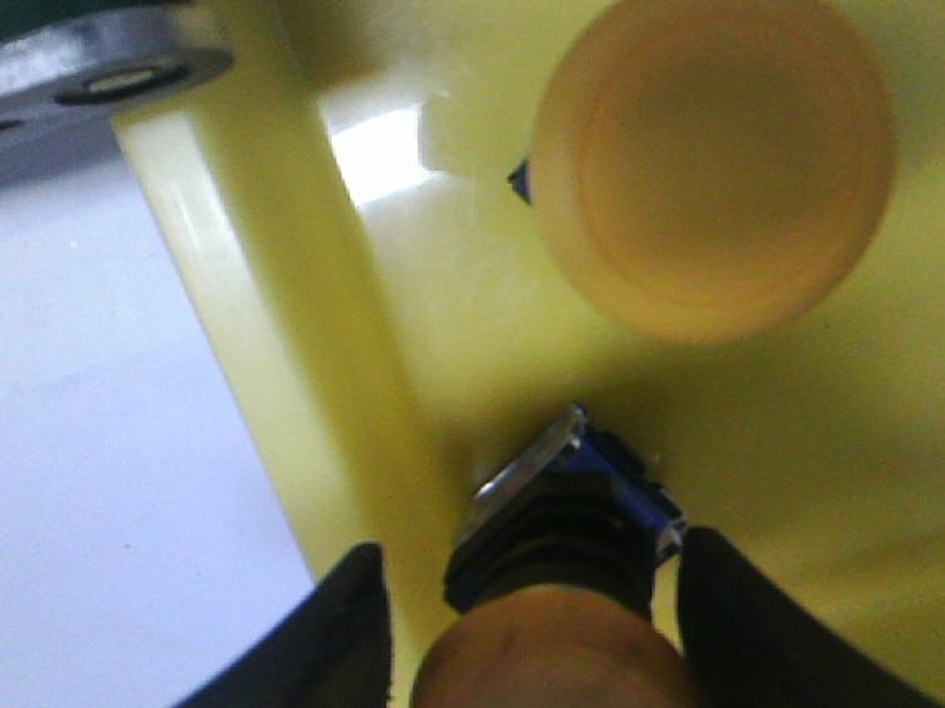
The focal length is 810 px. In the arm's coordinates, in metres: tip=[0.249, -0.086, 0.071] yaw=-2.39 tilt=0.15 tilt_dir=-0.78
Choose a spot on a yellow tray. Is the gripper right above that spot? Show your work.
Yellow tray: at (400, 332)
Spot straight below the gripper: (546, 602)
Gap right in the picture ≈ -0.029 m
Gap up in the picture ≈ 0.031 m
Picture right, in the arm's axes = (cos(yaw), sin(yaw)) = (cos(-2.39), sin(-2.39)) = (-0.731, -0.683)
Picture up, in the arm's axes = (-sin(yaw), cos(yaw)) = (0.683, -0.731)
Move = gap right · picture right + gap up · picture up = -0.029 · (-0.731, -0.683) + 0.031 · (0.683, -0.731) = (0.042, -0.003) m
New position = tip + move = (0.249, -0.086) + (0.042, -0.003) = (0.291, -0.089) m
Distance to move = √(0.042² + (-0.003)²) = 0.042 m
Lined up (within 0.02 m)? 0.042 ≥ 0.02, so no
